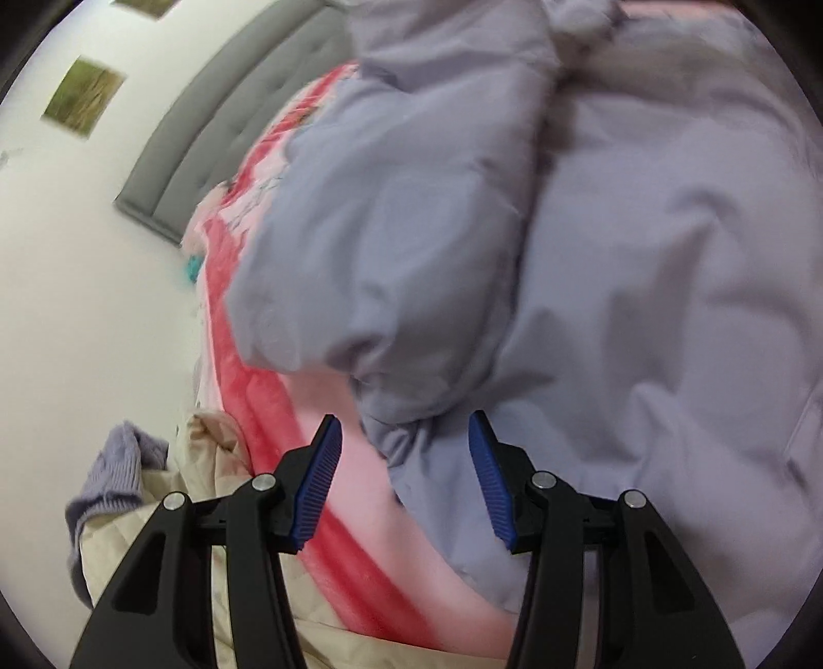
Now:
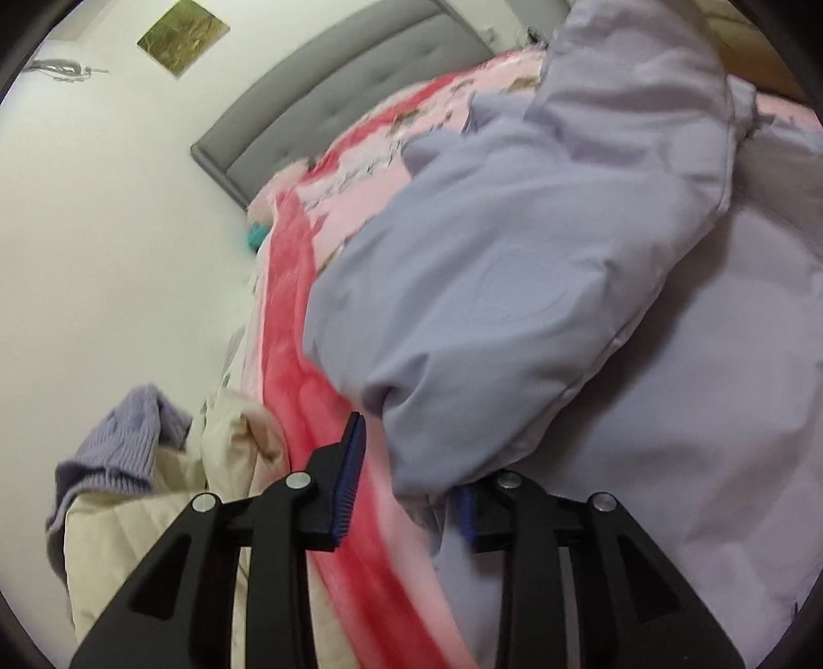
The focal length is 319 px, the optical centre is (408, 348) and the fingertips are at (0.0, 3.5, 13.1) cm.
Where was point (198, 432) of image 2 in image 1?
[174, 449]
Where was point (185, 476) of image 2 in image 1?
[171, 489]
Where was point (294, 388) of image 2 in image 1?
[243, 388]
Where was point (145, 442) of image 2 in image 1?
[130, 466]
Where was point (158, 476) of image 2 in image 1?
[146, 492]
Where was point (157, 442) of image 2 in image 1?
[140, 465]
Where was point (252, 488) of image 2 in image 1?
[216, 475]
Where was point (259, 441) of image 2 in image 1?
[215, 435]
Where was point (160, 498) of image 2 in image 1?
[149, 506]
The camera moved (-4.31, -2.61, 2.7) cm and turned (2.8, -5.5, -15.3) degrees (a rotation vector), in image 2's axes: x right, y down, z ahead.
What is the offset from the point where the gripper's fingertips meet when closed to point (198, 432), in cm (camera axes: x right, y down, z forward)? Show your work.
Same point in image 1: (174, 449)
Lens distortion: too large to triangulate
Depth ≈ 25.8 cm
Right of the camera ≈ -20.9 cm
Down from the camera ≈ 8.3 cm
From the fingertips = (right, down, depth) − fingertips = (-20.9, 8.3, 25.8) − (0.0, 3.5, 13.1) = (-20.9, 4.8, 12.7) cm
Between the fingers? no
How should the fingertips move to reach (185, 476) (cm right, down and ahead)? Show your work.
Same point in image 1: (171, 489)
Lens distortion: too large to triangulate
Depth ≈ 20.7 cm
Right of the camera ≈ -19.1 cm
Down from the camera ≈ 10.9 cm
From the fingertips = (right, down, depth) − fingertips = (-19.1, 10.9, 20.7) − (0.0, 3.5, 13.1) = (-19.1, 7.4, 7.6) cm
Between the fingers? no
